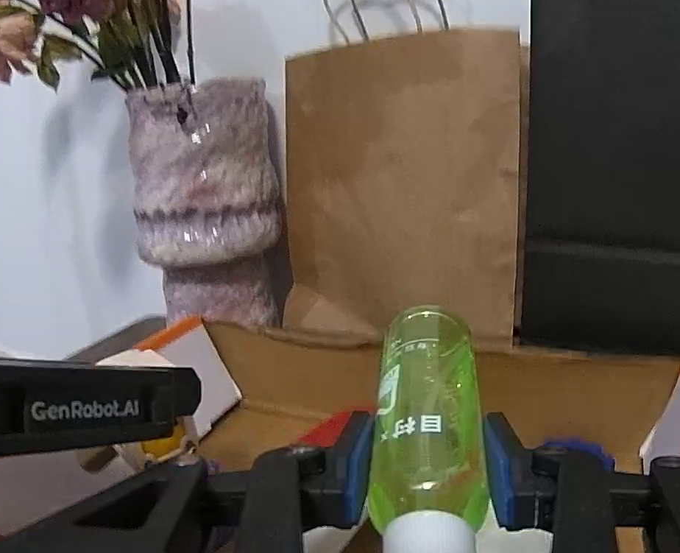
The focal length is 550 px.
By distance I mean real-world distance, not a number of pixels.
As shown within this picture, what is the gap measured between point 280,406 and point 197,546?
31.4cm

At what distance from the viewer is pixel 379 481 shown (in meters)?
0.122

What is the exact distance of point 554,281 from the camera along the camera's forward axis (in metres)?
0.313

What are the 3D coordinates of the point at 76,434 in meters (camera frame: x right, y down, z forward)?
(-0.063, 0.036, 0.114)

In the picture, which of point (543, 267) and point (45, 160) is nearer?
point (543, 267)

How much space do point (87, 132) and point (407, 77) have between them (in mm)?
469

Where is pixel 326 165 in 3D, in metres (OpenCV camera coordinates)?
(-0.012, -0.089, 0.435)

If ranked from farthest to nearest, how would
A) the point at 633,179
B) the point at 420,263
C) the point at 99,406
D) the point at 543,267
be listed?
the point at 420,263, the point at 543,267, the point at 633,179, the point at 99,406

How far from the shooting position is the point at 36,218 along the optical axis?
75.2cm

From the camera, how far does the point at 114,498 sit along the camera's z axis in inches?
3.02

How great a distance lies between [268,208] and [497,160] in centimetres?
20.4

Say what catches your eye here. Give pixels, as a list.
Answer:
- green transparent bottle [427,420]

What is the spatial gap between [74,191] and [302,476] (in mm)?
711

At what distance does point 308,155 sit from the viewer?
1.478 feet

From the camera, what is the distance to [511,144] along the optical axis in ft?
1.165

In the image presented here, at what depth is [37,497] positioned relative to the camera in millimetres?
236

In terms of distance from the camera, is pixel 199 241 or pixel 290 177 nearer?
pixel 199 241

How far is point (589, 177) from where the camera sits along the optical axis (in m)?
0.291
